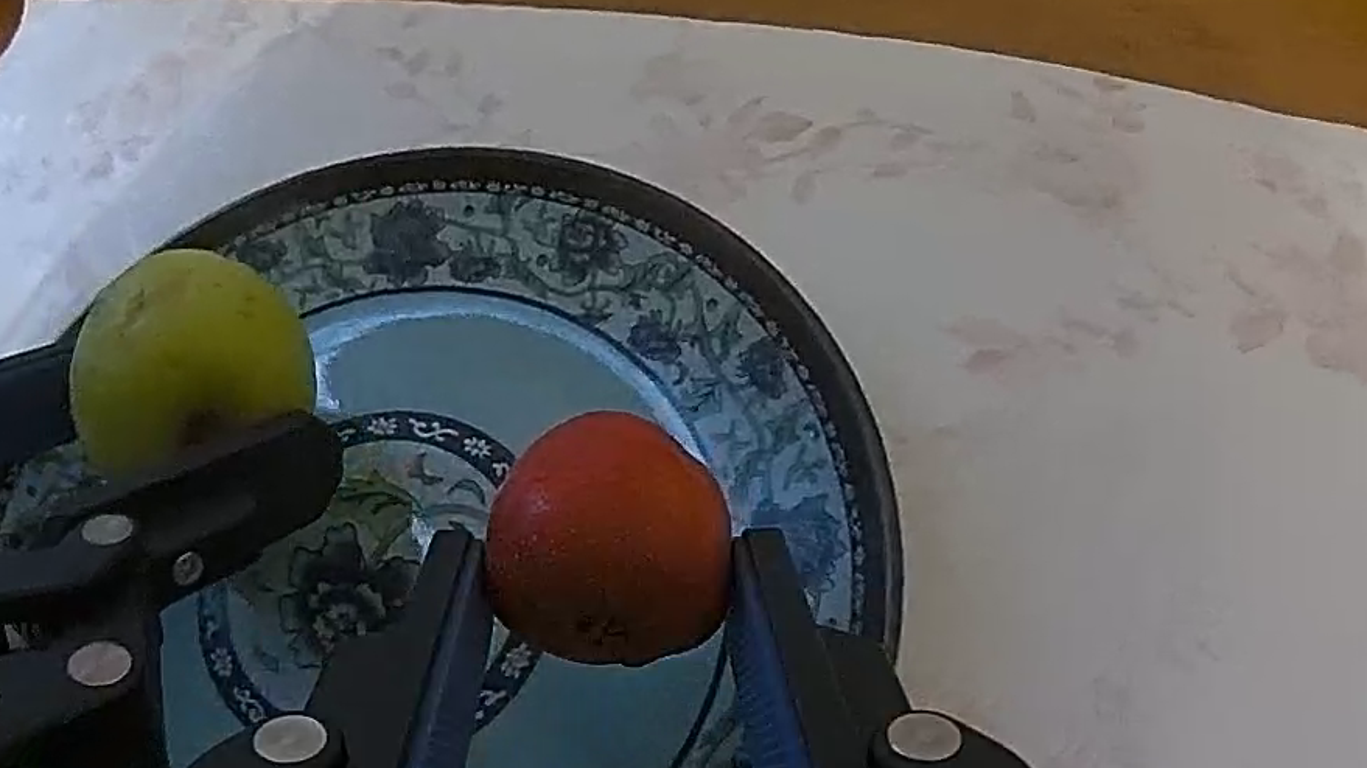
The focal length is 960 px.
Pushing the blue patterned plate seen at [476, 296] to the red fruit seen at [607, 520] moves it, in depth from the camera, closer
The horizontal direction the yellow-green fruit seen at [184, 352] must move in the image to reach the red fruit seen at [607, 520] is right.
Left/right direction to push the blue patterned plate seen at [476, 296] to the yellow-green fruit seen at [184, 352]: left.
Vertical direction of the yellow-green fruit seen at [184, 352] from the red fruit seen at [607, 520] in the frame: up
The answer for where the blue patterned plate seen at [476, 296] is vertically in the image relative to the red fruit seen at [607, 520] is up.
